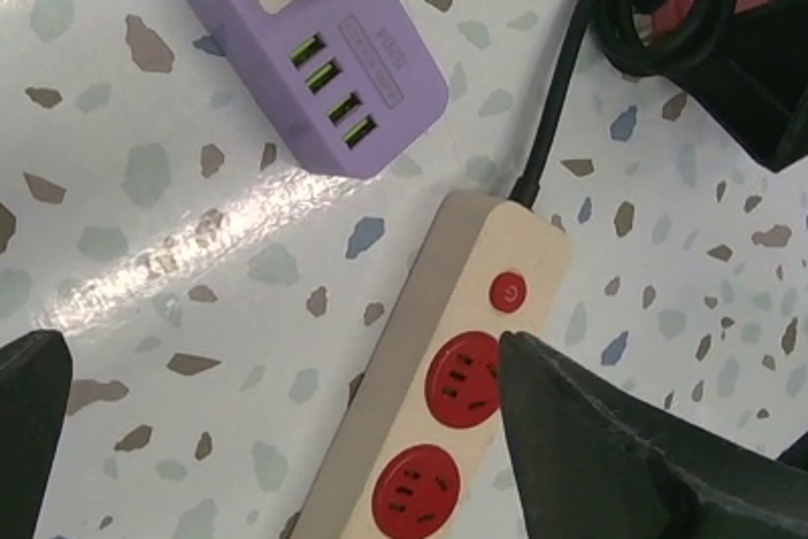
### To bring the purple power strip @ (362, 25) to the red button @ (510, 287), is the motion to the right or to the left in the image?
right

### As the frame is displayed, does the cream power strip @ (421, 420) sit down or up from the red button?
down

### is the cream power strip @ (421, 420) right of your jaws?
Yes

### Would the gripper's fingertips pass the purple power strip @ (362, 25) on a forward move of 320 millimeters?
Yes

